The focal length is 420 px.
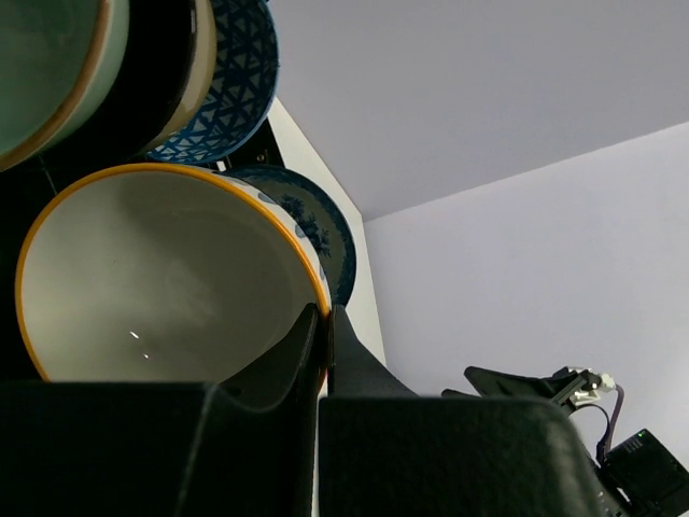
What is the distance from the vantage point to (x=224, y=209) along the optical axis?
0.156 meters

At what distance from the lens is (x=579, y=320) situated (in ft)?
2.685

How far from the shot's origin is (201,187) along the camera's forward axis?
0.487 ft

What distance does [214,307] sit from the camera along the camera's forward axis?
0.175 m

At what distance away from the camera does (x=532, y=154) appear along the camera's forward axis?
0.917m

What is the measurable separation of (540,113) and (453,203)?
10.89 inches

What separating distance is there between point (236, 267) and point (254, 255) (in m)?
0.010

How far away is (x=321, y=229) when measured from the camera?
0.266m

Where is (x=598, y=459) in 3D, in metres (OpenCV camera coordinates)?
(0.282, 0.219, 0.460)

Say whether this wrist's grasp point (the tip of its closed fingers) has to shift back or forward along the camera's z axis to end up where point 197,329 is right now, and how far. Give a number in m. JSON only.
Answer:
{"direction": "forward", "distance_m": 0.028}

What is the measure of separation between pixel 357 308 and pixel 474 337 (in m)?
0.270

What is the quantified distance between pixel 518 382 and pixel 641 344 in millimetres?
473

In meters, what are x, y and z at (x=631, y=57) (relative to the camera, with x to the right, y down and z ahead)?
(0.492, -0.347, 0.711)

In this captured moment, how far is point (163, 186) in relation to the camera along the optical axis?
0.148 meters

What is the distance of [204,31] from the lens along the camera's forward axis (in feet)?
0.559

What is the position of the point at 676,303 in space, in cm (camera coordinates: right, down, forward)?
(61.7, 7.8, 77.0)

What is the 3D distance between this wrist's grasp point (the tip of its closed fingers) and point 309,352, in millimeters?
53

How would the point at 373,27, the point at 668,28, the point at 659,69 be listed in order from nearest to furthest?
the point at 373,27, the point at 668,28, the point at 659,69

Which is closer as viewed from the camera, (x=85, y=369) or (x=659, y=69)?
(x=85, y=369)

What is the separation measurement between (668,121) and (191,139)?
100.3cm

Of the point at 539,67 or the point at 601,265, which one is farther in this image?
the point at 601,265

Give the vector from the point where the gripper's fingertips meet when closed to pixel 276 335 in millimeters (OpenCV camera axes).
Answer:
(-21, 12, 22)

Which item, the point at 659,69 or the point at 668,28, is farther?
the point at 659,69

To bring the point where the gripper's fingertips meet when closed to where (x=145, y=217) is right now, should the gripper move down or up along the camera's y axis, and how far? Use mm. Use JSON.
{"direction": "up", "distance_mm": 34}

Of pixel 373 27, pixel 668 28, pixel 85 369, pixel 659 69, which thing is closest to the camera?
pixel 85 369

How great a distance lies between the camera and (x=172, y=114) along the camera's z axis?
0.171 metres

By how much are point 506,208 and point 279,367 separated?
3.154 feet
